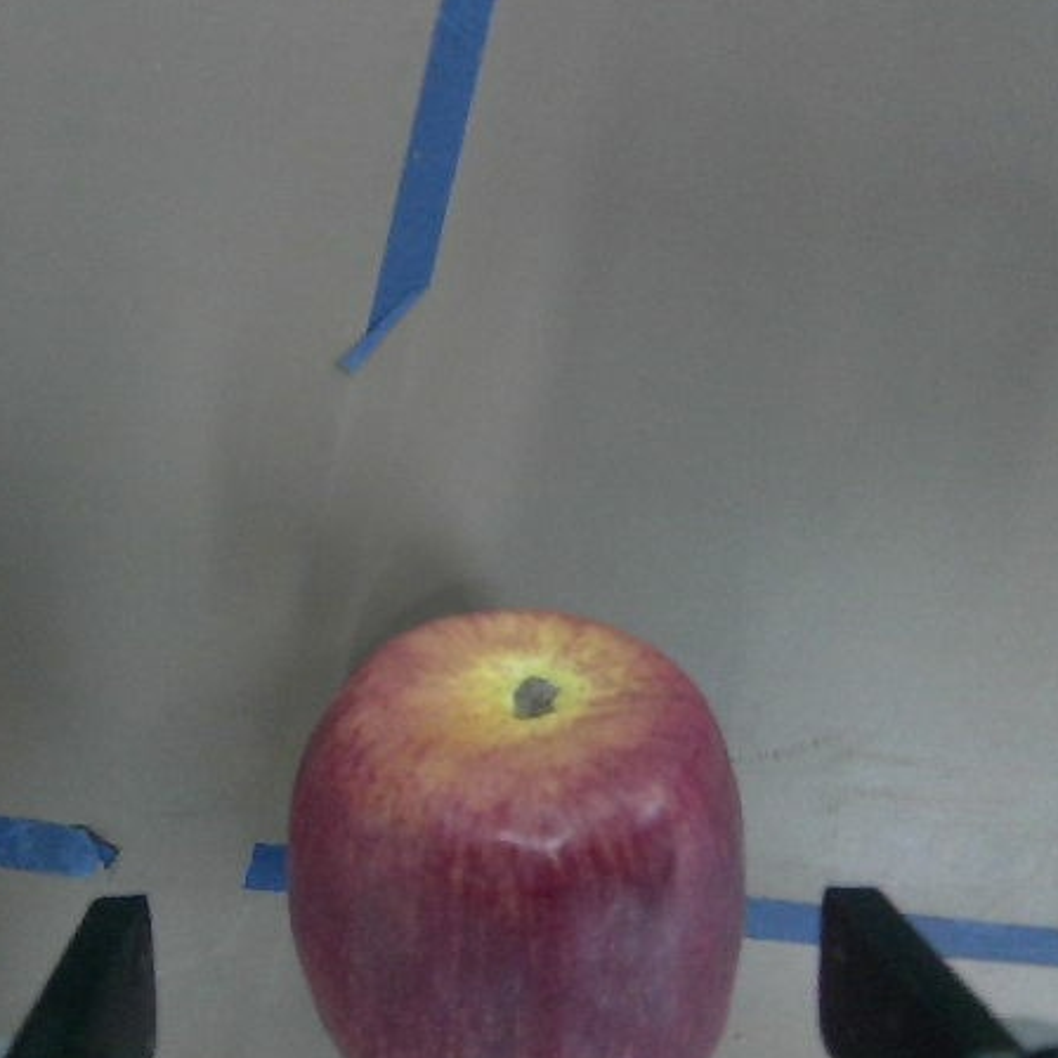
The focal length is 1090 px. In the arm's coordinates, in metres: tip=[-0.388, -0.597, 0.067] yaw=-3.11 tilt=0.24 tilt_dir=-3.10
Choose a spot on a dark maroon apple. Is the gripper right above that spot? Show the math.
Dark maroon apple: at (516, 858)
Spot straight below the gripper: (478, 914)
Gap right in the image ≈ 0.003 m
Gap up in the image ≈ 0.010 m
Image right, in the arm's axes = (cos(yaw), sin(yaw)) = (cos(-3.11), sin(-3.11)) = (-1.000, -0.032)
Image up, in the arm's axes = (-sin(yaw), cos(yaw)) = (0.032, -1.000)
Move = gap right · image right + gap up · image up = 0.003 · (-1.000, -0.032) + 0.010 · (0.032, -1.000) = (-0.003, -0.010) m
Goal = tip + move = (-0.388, -0.597) + (-0.003, -0.010) = (-0.391, -0.607) m
Distance to move = √((-0.003)² + (-0.010)²) = 0.010 m
Lined up (within 0.02 m)? 0.010 < 0.02, so yes
